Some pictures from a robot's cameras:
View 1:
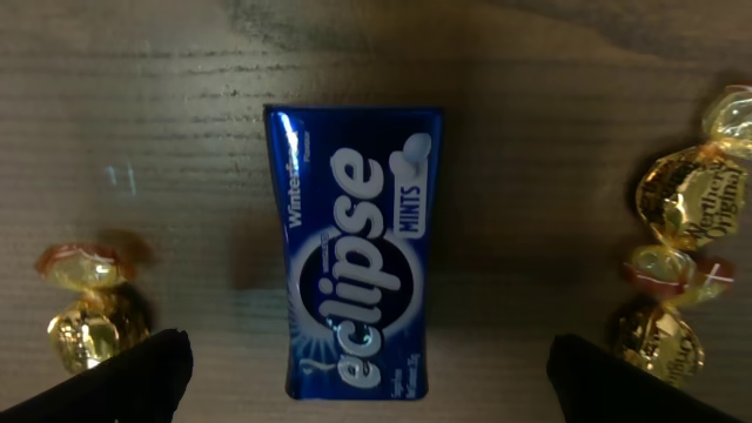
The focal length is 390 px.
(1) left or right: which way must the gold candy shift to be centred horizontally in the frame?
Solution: left
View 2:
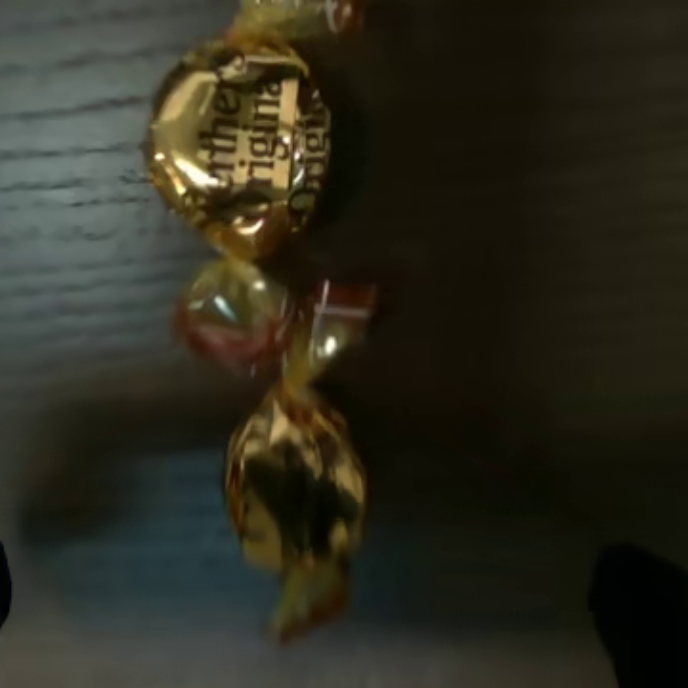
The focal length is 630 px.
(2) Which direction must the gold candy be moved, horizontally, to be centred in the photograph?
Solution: right
